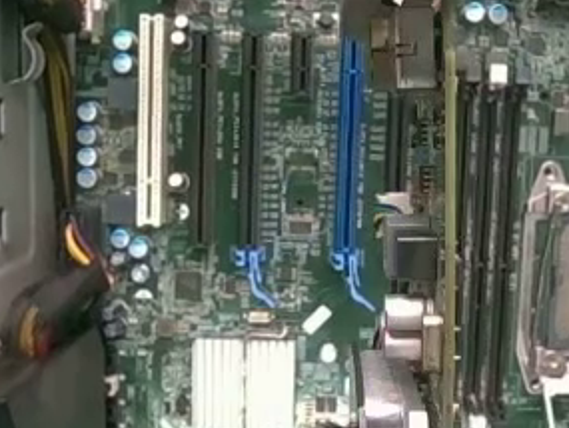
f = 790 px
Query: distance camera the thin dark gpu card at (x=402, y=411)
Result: About 0.133 meters from the camera.
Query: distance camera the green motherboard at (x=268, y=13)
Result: About 0.330 meters from the camera.
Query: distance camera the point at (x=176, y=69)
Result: About 0.333 meters from the camera.
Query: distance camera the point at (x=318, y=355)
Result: About 0.341 meters from the camera.
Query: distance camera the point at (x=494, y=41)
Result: About 0.327 meters from the camera.
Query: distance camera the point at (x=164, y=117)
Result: About 0.330 meters from the camera.
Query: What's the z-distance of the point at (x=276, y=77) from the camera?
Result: Looks like 0.332 meters.
